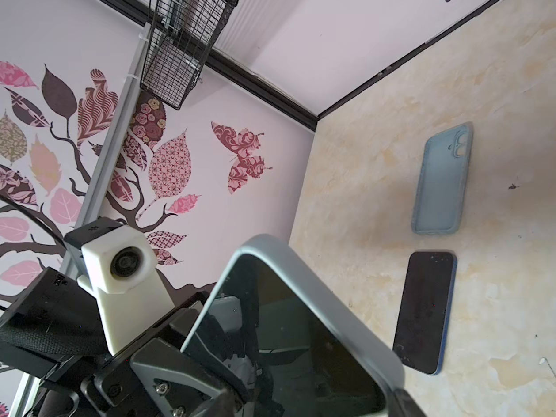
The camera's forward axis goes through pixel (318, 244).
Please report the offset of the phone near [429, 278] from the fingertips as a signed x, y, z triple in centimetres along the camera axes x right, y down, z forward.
(16.2, 0.3, 30.5)
